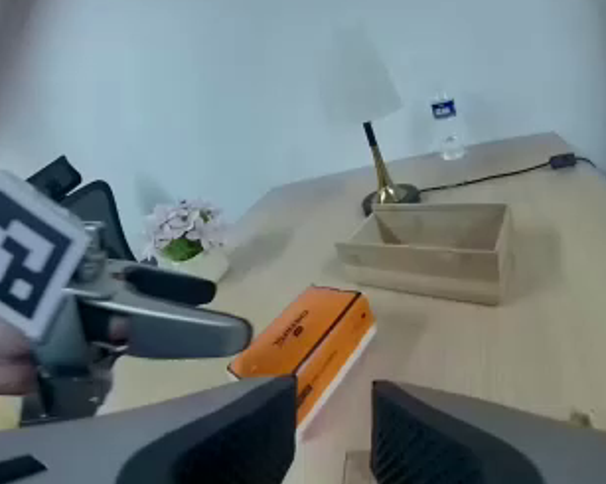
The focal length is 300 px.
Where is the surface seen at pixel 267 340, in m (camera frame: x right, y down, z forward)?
(-0.040, 0.109, 0.323)

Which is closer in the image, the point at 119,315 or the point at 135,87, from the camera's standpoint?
the point at 119,315

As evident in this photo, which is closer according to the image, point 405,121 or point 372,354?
point 372,354

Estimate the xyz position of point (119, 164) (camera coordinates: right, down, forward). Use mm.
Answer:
(-983, -400, 1467)

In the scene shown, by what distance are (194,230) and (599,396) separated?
2.188ft

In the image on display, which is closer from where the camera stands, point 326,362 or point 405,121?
point 326,362

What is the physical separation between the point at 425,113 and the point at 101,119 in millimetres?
1517

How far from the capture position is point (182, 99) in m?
1.098

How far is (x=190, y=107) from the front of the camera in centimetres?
110.5

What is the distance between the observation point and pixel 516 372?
23.8 centimetres

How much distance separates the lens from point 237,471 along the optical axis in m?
0.077

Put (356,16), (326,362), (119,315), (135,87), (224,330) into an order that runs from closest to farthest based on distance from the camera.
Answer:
(119,315)
(224,330)
(326,362)
(356,16)
(135,87)

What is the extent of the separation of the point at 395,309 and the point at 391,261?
0.066 metres

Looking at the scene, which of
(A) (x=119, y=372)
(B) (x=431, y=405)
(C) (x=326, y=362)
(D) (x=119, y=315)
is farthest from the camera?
(A) (x=119, y=372)

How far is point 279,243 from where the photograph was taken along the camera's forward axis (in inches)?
27.88

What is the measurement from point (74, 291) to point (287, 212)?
73.2 centimetres

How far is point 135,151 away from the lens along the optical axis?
1.362 metres

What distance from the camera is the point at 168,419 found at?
7.6 cm

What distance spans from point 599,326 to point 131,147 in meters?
1.714

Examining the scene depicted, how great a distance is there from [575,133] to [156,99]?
152.0cm

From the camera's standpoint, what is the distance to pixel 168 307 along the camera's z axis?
0.598ft

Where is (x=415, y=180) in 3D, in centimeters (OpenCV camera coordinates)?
(28.2, -15.6, 70.9)

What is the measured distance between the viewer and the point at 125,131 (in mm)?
1317
